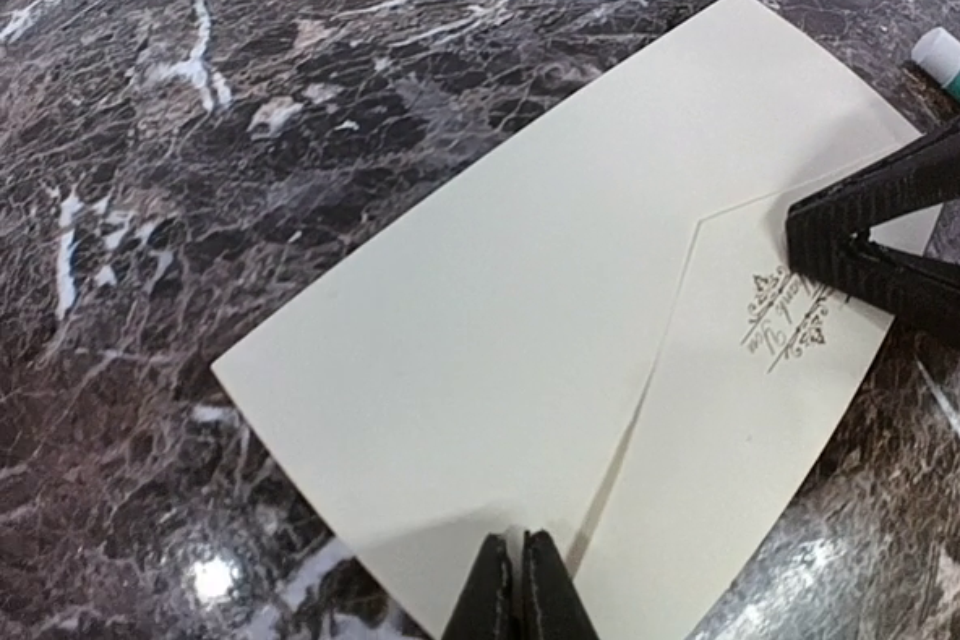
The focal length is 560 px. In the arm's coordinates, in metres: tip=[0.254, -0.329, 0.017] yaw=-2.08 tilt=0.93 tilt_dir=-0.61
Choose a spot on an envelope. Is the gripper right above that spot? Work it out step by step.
Envelope: at (448, 388)
Where the gripper would land: (514, 553)
Gap right in the image ≈ -0.013 m
Gap up in the image ≈ 0.034 m
Image right, in the arm's axes = (cos(yaw), sin(yaw)) = (cos(-2.08), sin(-2.08)) = (-0.487, -0.873)
Image up, in the arm's axes = (-sin(yaw), cos(yaw)) = (0.873, -0.487)
Move = gap right × image right + gap up × image up = -0.013 × (-0.487, -0.873) + 0.034 × (0.873, -0.487) = (0.036, -0.005) m
Goal = tip + move = (0.254, -0.329) + (0.036, -0.005) = (0.290, -0.334) m
Distance to move = √(0.036² + (-0.005)²) = 0.036 m
Lined up (within 0.02 m)? 0.036 ≥ 0.02, so no
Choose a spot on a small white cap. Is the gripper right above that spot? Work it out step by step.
Small white cap: at (942, 55)
Where the gripper would land: (514, 553)
Gap right in the image ≈ 0.186 m
Gap up in the image ≈ 0.160 m
Image right, in the arm's axes = (cos(yaw), sin(yaw)) = (cos(-2.08), sin(-2.08)) = (-0.487, -0.873)
Image up, in the arm's axes = (-sin(yaw), cos(yaw)) = (0.873, -0.487)
Move = gap right × image right + gap up × image up = 0.186 × (-0.487, -0.873) + 0.160 × (0.873, -0.487) = (0.049, -0.240) m
Goal = tip + move = (0.254, -0.329) + (0.049, -0.240) = (0.303, -0.569) m
Distance to move = √(0.049² + (-0.240)²) = 0.245 m
Lined up (within 0.02 m)? 0.245 ≥ 0.02, so no
